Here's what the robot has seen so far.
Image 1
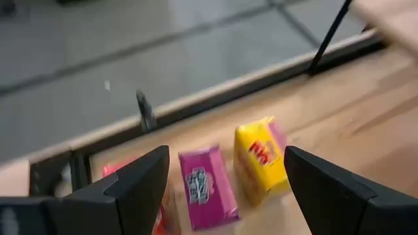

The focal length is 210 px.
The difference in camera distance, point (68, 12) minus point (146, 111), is 1639 millimeters.
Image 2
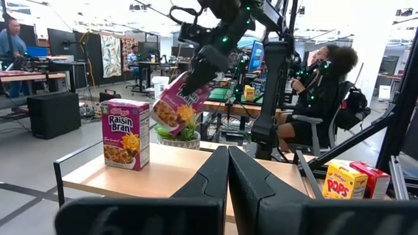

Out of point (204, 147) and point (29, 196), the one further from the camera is point (29, 196).
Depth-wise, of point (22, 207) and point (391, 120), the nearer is point (391, 120).
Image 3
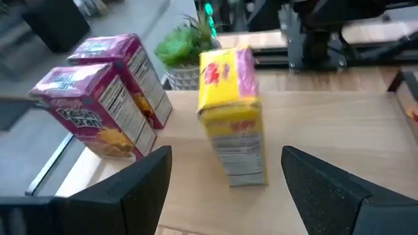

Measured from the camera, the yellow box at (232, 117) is 131 millimeters away.
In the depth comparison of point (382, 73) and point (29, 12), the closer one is point (382, 73).
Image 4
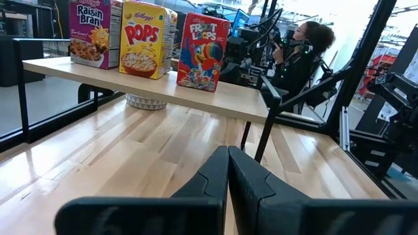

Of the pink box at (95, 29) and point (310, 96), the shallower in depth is the pink box at (95, 29).
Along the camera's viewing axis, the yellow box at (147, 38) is 367 millimeters out.
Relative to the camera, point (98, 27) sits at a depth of 364 millimeters.
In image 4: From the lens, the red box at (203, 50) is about 370 millimeters away.
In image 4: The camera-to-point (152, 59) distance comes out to 378 millimeters.
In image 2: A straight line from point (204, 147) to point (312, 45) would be 4347 millimeters long.
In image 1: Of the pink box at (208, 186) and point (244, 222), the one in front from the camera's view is the pink box at (208, 186).
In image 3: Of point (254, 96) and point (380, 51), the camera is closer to point (254, 96).
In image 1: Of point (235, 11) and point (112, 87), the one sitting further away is point (235, 11).
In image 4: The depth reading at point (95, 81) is 329 millimeters.
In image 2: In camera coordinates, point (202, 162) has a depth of 447 millimeters.
